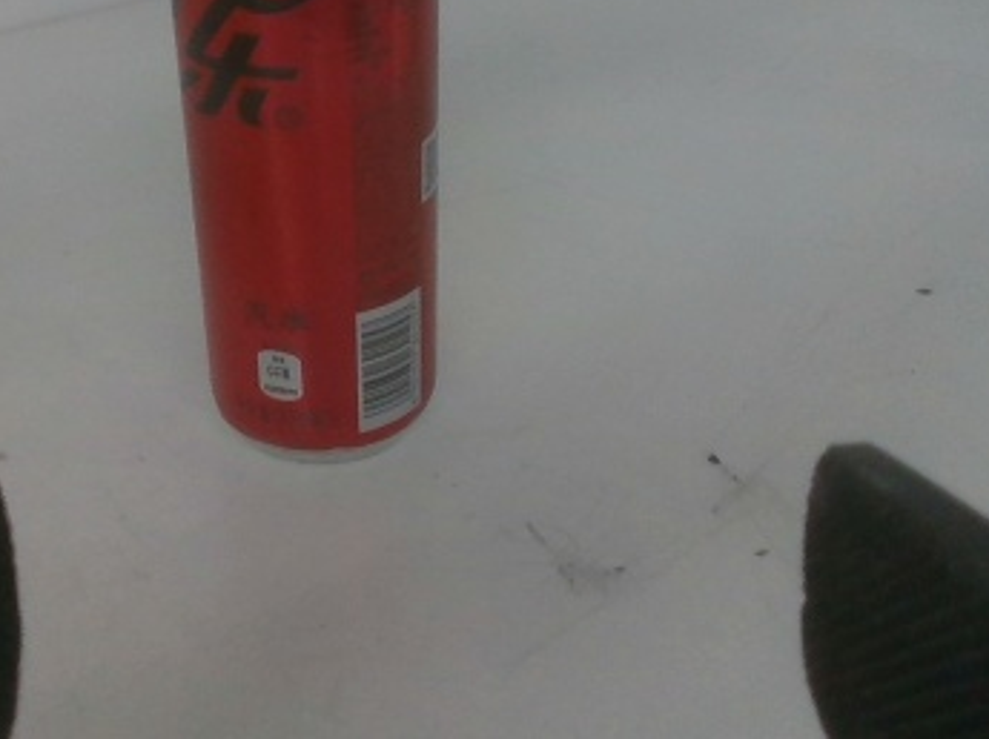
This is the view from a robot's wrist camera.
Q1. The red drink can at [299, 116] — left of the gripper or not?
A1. yes

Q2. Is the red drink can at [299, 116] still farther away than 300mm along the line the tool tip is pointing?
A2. no

